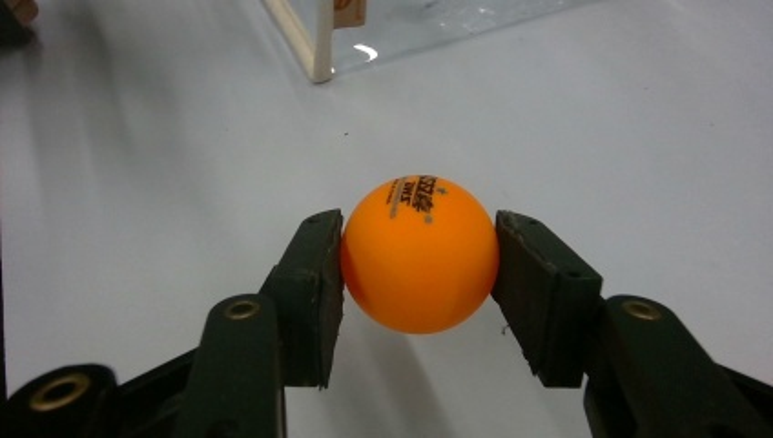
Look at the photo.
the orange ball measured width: 3.2 cm
